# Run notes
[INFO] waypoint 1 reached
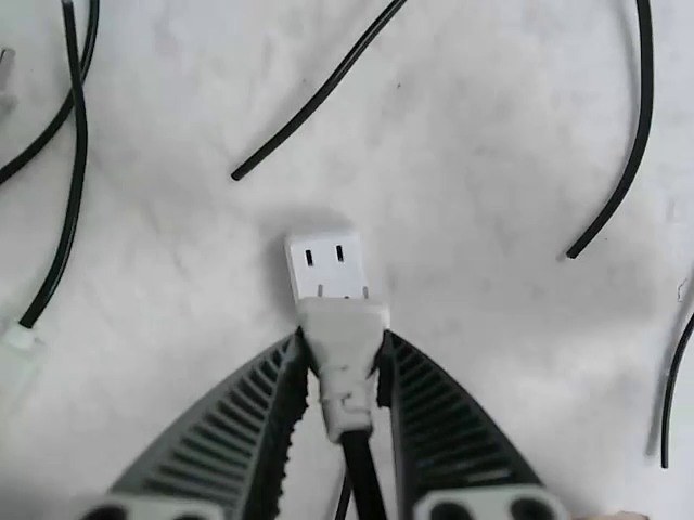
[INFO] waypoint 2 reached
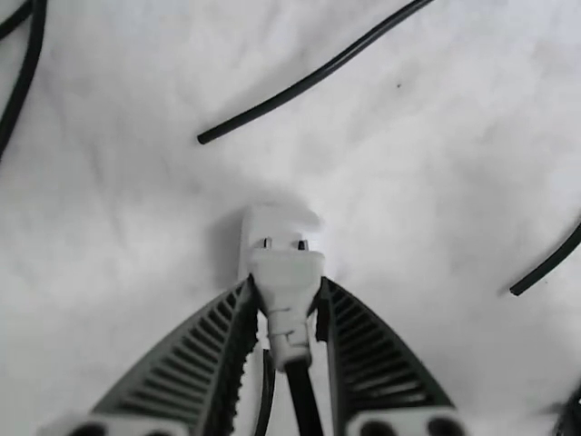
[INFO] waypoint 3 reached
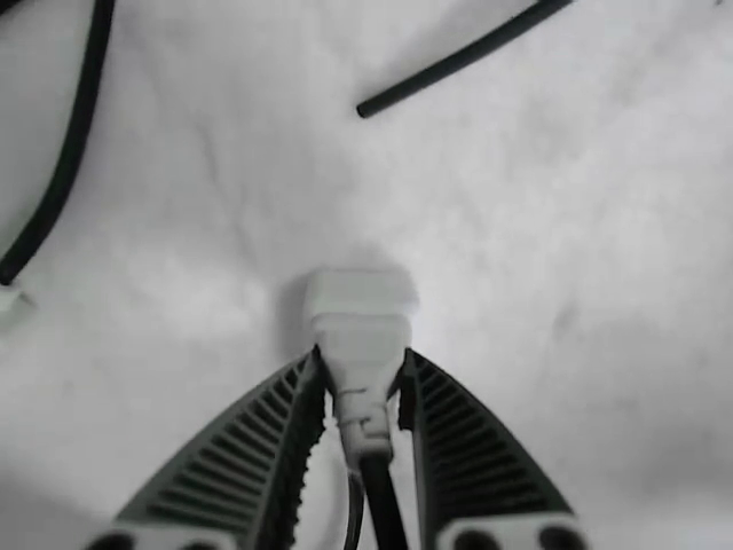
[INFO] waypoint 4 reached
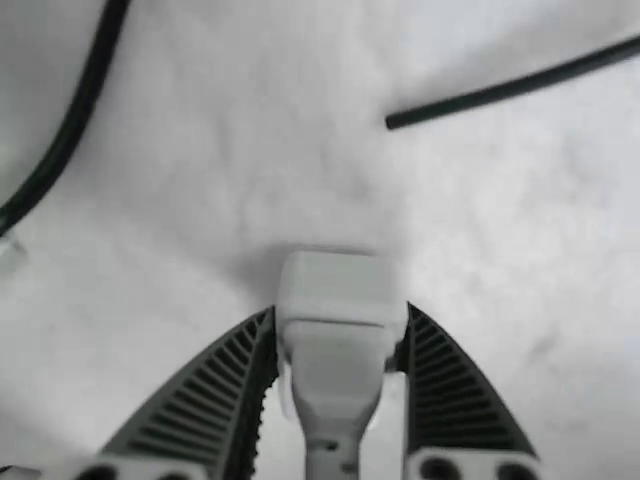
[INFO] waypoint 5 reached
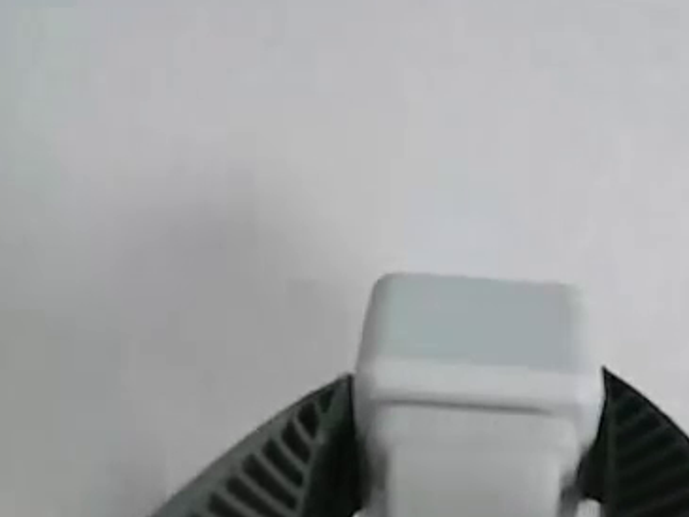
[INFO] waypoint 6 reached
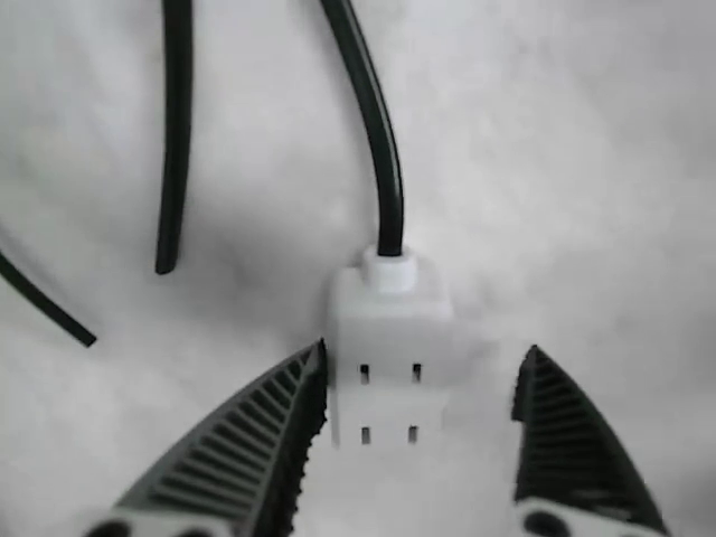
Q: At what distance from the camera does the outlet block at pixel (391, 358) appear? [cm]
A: 11.7
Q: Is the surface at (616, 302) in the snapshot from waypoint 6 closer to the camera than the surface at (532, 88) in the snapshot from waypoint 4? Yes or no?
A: No
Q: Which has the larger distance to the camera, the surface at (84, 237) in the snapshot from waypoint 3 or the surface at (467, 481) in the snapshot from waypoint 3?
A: surface at (84, 237) in the snapshot from waypoint 3
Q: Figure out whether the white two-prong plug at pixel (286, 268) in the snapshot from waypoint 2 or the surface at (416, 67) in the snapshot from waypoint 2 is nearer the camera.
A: white two-prong plug at pixel (286, 268) in the snapshot from waypoint 2
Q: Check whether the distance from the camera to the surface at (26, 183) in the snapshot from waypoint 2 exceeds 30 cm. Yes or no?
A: No
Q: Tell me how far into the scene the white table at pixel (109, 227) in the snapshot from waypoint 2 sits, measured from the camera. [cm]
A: 16.1
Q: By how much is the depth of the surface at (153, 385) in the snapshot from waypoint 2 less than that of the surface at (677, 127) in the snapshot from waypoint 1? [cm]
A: 14.0
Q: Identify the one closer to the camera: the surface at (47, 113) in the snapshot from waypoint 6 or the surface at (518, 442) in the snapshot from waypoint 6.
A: surface at (47, 113) in the snapshot from waypoint 6
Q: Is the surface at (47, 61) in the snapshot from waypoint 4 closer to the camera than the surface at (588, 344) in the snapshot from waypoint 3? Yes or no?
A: Yes
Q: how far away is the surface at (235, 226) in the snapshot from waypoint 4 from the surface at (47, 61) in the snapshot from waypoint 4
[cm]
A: 6.0
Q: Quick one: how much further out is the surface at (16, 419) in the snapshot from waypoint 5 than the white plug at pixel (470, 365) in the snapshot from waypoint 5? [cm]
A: 8.8
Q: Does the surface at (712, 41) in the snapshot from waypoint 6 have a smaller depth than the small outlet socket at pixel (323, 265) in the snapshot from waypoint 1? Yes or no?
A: Yes
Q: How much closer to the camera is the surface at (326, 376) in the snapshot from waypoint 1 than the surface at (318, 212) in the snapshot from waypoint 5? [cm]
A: 9.9
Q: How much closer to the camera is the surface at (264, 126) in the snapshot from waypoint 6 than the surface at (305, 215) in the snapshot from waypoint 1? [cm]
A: 10.6
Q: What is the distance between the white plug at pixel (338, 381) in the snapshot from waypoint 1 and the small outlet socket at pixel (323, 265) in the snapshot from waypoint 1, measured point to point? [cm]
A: 10.5
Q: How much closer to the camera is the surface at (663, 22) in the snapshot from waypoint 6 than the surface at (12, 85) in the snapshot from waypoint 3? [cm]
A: 3.0
